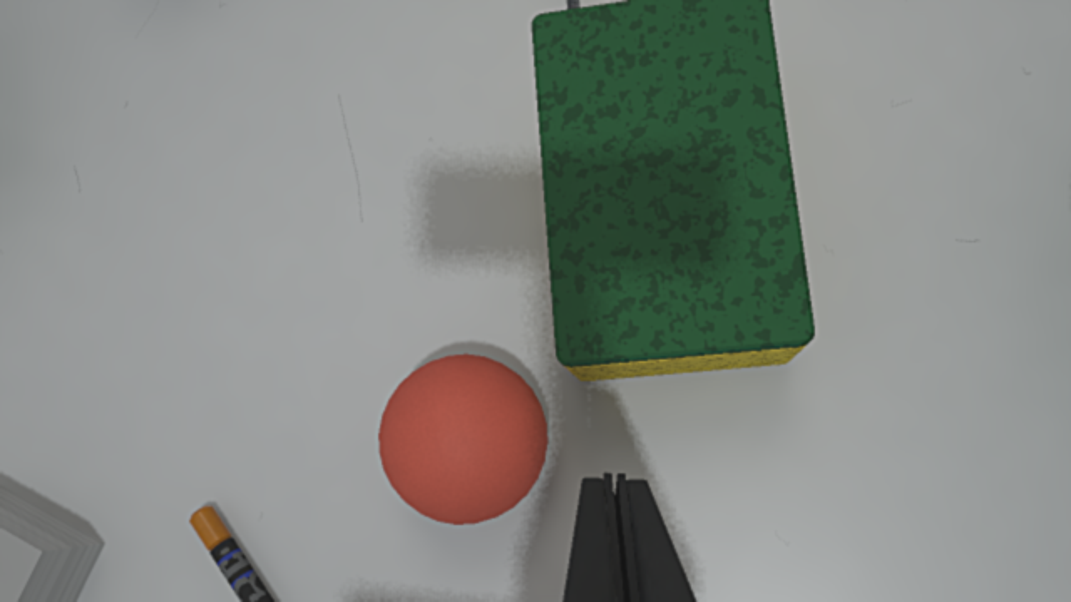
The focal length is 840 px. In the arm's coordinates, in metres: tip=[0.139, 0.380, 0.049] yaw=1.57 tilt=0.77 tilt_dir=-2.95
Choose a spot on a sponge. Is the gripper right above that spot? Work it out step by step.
Sponge: at (668, 189)
Where the gripper would land if lowered straight down: (632, 494)
Gap right in the picture ~ 0.009 m
Gap up in the picture ~ 0.072 m
Picture right, in the arm's axes = (cos(yaw), sin(yaw)) = (cos(1.57), sin(1.57)) = (0.001, 1.000)
Picture up, in the arm's axes = (-sin(yaw), cos(yaw)) = (-1.000, 0.001)
Move = gap right * picture right + gap up * picture up = 0.009 * (0.001, 1.000) + 0.072 * (-1.000, 0.001) = (-0.072, 0.009) m
Goal = tip + move = (0.139, 0.380) + (-0.072, 0.009) = (0.067, 0.389) m
Distance to move = sqrt((-0.072)**2 + 0.009**2) = 0.073 m
Lined up (within 0.02 m)? 0.073 >= 0.02, so no
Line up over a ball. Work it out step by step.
Ball: at (462, 438)
Where the gripper would land if lowered straight down: (632, 494)
Gap right in the picture ~ -0.037 m
Gap up in the picture ~ 0.012 m
Picture right, in the arm's axes = (cos(yaw), sin(yaw)) = (cos(1.57), sin(1.57)) = (0.001, 1.000)
Picture up, in the arm's axes = (-sin(yaw), cos(yaw)) = (-1.000, 0.001)
Move = gap right * picture right + gap up * picture up = -0.037 * (0.001, 1.000) + 0.012 * (-1.000, 0.001) = (-0.012, -0.037) m
Goal = tip + move = (0.139, 0.380) + (-0.012, -0.037) = (0.127, 0.343) m
Distance to move = sqrt((-0.012)**2 + (-0.037)**2) = 0.039 m
Already lined up (within 0.02 m)? 0.039 >= 0.02, so no
